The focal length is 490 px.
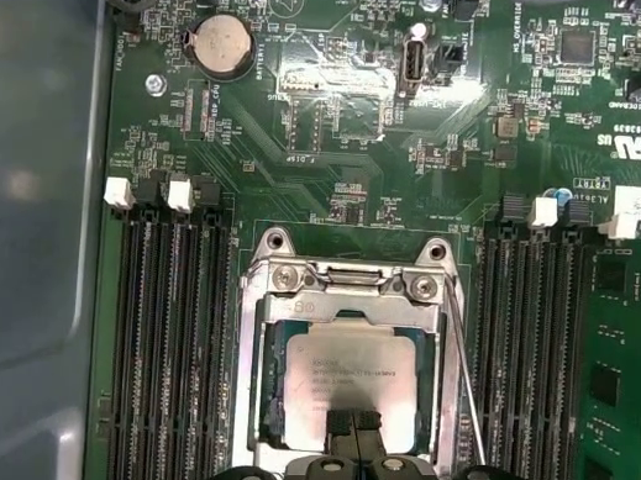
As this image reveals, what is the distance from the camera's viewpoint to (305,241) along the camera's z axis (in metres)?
0.170

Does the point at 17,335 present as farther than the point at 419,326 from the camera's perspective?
No

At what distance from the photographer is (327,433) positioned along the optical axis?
14.4 centimetres

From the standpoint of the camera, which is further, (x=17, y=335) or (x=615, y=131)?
(x=615, y=131)

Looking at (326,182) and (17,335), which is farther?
(326,182)

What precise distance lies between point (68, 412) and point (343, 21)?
0.164 m

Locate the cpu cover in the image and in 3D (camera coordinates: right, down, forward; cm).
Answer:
[257,363], at (-2.2, 4.2, 16.8)

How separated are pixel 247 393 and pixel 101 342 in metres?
0.054

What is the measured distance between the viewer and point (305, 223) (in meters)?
0.170

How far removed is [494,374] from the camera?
164 millimetres

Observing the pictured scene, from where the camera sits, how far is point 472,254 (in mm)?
167

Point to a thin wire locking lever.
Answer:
(467, 374)

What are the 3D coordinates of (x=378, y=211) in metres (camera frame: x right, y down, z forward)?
(0.020, -0.010, 0.169)

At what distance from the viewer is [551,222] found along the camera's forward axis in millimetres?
150

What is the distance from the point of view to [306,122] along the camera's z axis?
171 mm

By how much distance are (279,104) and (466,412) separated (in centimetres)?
12.4

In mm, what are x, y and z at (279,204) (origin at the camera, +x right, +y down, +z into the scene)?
(-14, -12, 171)

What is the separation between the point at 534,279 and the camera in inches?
6.45

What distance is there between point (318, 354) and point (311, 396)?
14 mm
